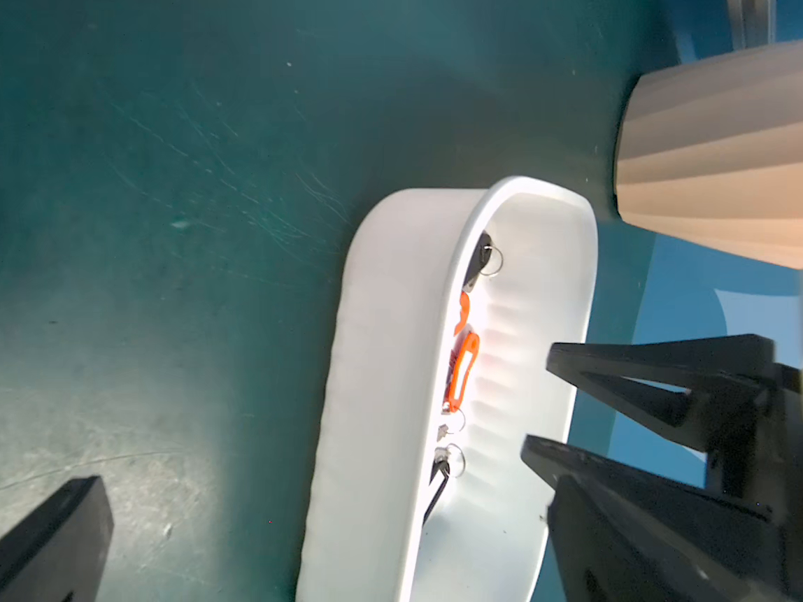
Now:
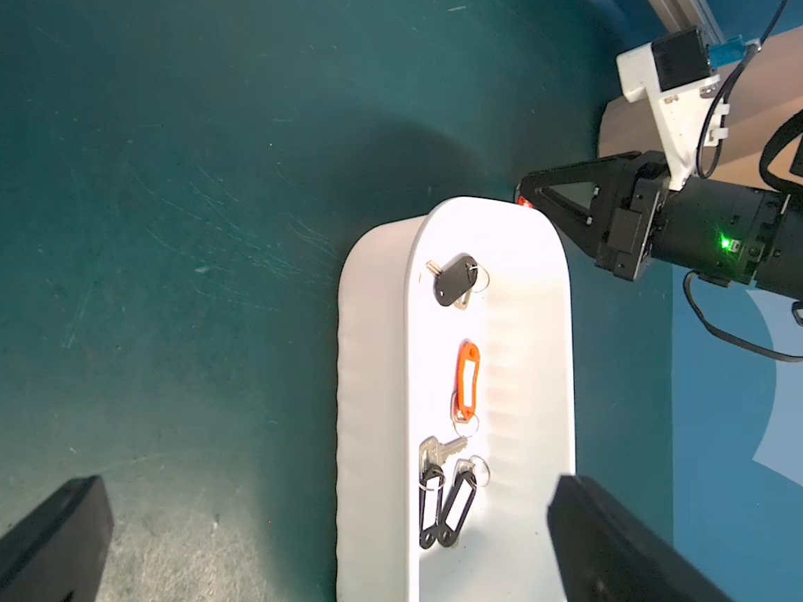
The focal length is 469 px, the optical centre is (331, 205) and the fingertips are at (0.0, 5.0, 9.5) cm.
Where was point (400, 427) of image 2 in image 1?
[413, 438]
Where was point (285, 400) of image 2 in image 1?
[266, 390]
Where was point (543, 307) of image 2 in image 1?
[562, 307]
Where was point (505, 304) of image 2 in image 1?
[517, 293]
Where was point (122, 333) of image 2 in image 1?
[60, 303]
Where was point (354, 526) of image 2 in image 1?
[327, 535]
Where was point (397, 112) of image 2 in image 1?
[438, 48]
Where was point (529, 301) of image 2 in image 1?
[546, 295]
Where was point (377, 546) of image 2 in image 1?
[351, 556]
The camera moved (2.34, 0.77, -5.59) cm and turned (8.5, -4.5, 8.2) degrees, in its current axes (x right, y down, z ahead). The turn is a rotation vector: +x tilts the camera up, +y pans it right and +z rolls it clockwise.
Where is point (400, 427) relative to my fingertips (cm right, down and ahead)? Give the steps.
Same point in image 1: (413, 438)
Lens distortion: small
With the camera's turn undone = (413, 438) rotated by (-8.5, 4.5, -8.2) degrees = (503, 519)
Parallax in x = 503 - 400 = 103 px
Pixels from centre = 503 - 331 = 172 px
Depth = (focal length * move right - pixels from centre * move ahead) / parallax = (469 * 2.34 - 172 * (-5.59)) / 103 = (1097.46 - (-961.48)) / 103 = 2058.94 / 103 = 20.0 cm
Right of the camera ≈ 2.9 cm
Down from the camera ≈ 8.8 cm
From the fingertips = (right, down, depth) - fingertips = (2.9, 8.8, 20.0) - (0.0, 5.0, 9.5) = (2.9, 3.8, 10.5) cm
Between the fingers? no
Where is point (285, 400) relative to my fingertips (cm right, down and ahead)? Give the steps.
Same point in image 1: (266, 390)
Lens distortion: small
With the camera's turn undone = (266, 390) rotated by (-8.5, 4.5, -8.2) degrees = (334, 480)
Parallax in y = 480 - 400 = 80 px
Pixels from centre = 480 - 205 = 275 px
Depth = (focal length * move down - pixels from centre * move ahead) / parallax = (469 * 0.77 - 275 * (-5.59)) / 80 = (361.13 - (-1537.25)) / 80 = 1898.38 / 80 = 23.7 cm
Right of the camera ≈ -2.3 cm
Down from the camera ≈ 9.2 cm
From the fingertips = (right, down, depth) - fingertips = (-2.3, 9.2, 23.7) - (0.0, 5.0, 9.5) = (-2.3, 4.2, 14.2) cm
Between the fingers? no
